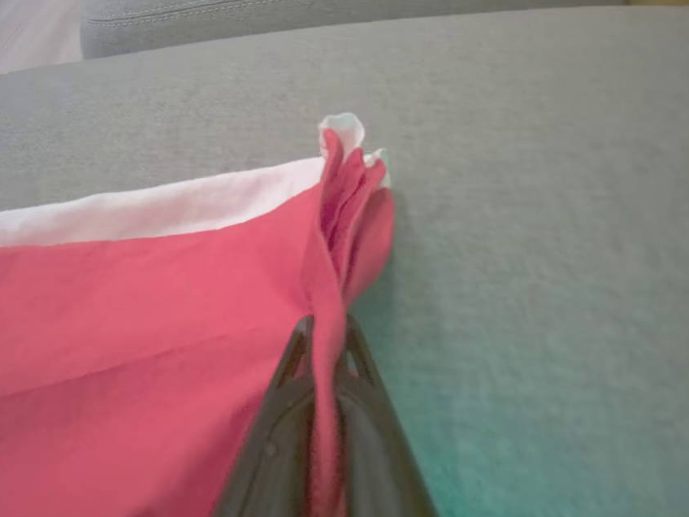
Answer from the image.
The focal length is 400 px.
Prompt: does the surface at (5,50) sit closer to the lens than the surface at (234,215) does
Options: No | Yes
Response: No

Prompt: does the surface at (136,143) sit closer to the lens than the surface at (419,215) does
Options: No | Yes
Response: No

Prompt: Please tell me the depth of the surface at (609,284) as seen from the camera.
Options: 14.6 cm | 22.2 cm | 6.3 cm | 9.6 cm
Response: 14.6 cm

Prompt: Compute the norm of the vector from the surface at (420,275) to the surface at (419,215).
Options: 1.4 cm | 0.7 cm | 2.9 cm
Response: 2.9 cm

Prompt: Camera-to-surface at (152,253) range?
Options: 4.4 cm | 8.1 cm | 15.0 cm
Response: 15.0 cm

